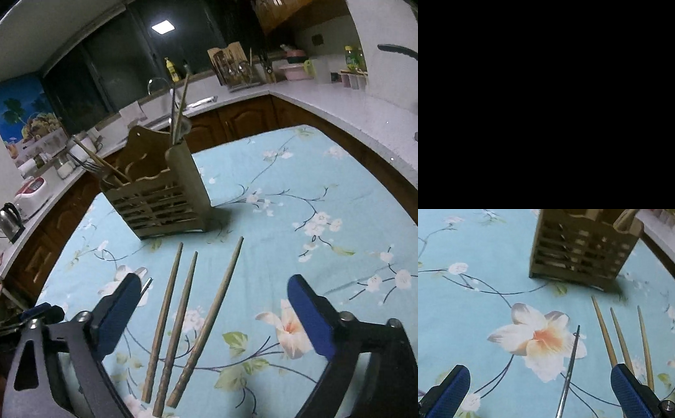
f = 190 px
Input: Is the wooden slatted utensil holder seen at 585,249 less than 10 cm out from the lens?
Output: no
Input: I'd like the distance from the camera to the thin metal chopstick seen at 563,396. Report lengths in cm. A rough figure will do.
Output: 18 cm
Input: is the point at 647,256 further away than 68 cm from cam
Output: no
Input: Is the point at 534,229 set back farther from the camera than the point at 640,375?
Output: yes
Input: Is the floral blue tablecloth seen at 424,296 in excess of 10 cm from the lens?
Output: yes
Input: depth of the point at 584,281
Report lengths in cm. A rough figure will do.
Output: 31 cm
